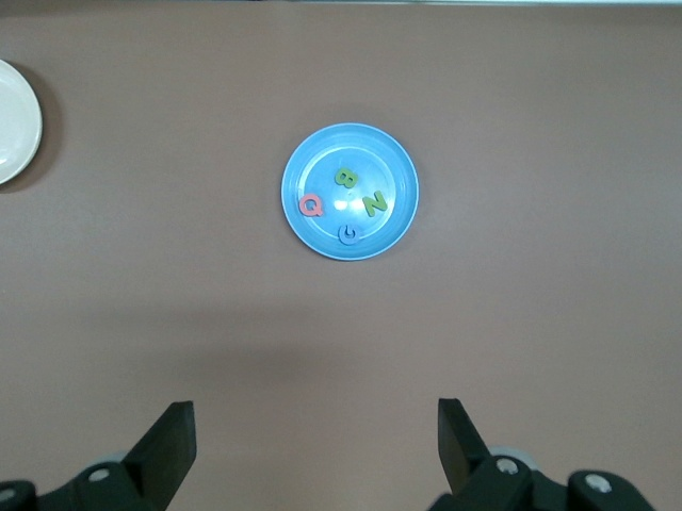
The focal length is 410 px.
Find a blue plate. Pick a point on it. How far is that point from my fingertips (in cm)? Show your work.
Where the fingertips would meet: at (316, 407), depth ≈ 16.4 cm
Blue plate: at (348, 183), depth ≈ 61.3 cm
Ahead = object depth − fingertip depth = 61.3 − 16.4 = 44.9 cm
Right of the fingertips ≈ 1.9 cm
Down from the fingertips ≈ -16.9 cm
Straight-line distance = √(ahead² + right² + down²) = √(44.9² + 1.9² + (-16.9)²) = 48.0 cm
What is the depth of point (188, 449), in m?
0.142
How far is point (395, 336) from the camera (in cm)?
62.1
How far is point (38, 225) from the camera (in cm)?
61.8
